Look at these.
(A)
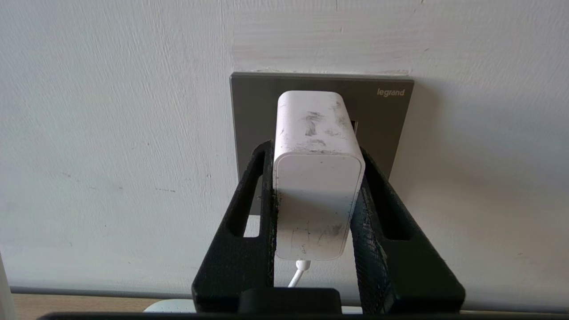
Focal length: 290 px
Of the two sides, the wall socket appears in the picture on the right.
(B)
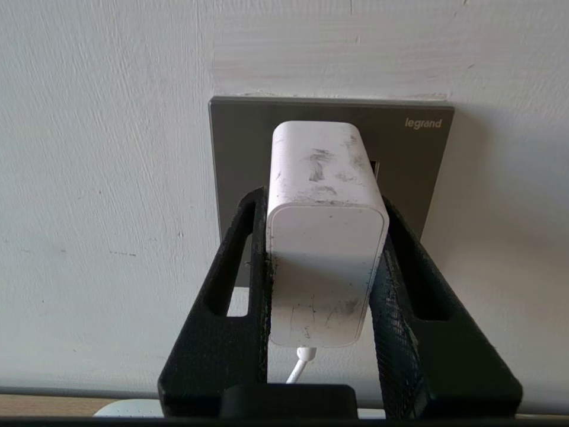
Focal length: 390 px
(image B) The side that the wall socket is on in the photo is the right.
